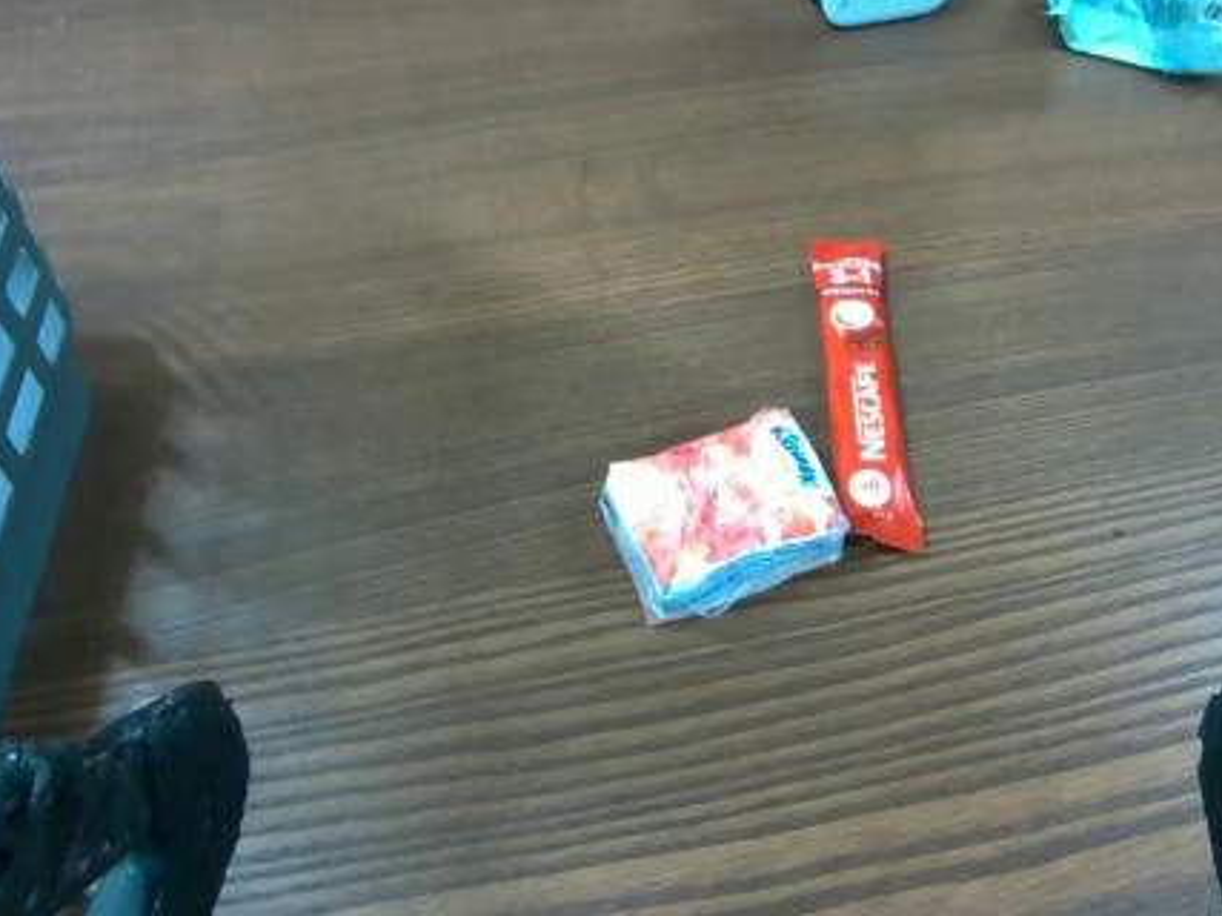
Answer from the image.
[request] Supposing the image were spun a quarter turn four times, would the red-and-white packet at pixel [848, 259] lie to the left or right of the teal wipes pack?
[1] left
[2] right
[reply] [1]
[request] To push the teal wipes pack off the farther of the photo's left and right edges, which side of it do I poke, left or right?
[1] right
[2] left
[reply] [1]
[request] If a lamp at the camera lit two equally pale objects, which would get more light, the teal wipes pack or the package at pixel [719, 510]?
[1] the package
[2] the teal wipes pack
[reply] [1]
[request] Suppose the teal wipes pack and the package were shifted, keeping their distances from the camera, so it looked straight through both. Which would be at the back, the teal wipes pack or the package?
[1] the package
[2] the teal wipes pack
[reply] [2]
